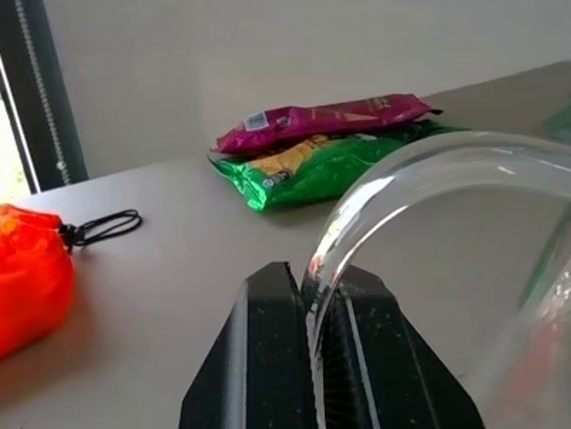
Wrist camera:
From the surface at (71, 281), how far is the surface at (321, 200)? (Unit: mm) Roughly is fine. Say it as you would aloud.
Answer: One hundred ninety-seven millimetres.
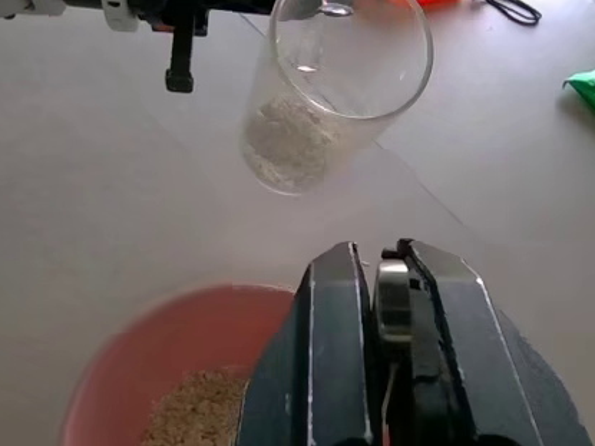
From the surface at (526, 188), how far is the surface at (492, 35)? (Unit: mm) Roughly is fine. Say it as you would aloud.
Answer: Two hundred thirty-one millimetres.
